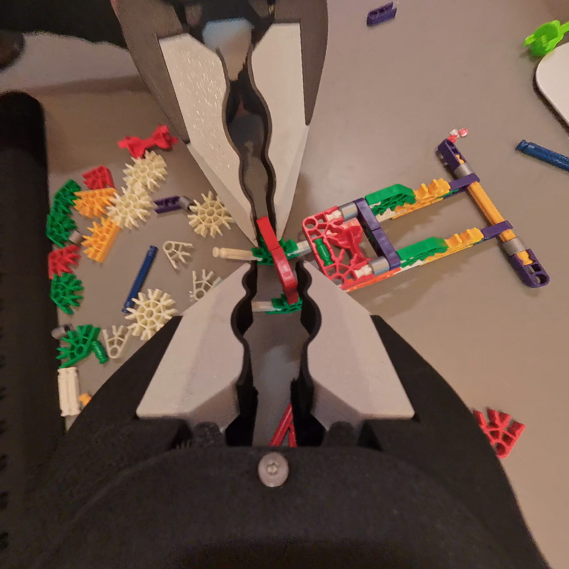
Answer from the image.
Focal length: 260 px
The spot at pixel <0, 136> or the spot at pixel <429, 434>, which one's closer?
A: the spot at pixel <0, 136>
B: the spot at pixel <429, 434>
B
does the camera sit more than 2.7in from the spot at pixel <393, 272>
A: No
B: Yes
B
How far is it from the spot at pixel <428, 381> over to the spot at pixel <519, 487>?
A: 9in
B: 6in
B
Okay, the spot at pixel <519, 487> versus the spot at pixel <428, 381>: which one's closer to the camera?
A: the spot at pixel <428, 381>
B: the spot at pixel <519, 487>
A
how far between the spot at pixel <0, 136> and the spot at pixel <393, 272>
A: 8in
B: 14in
B
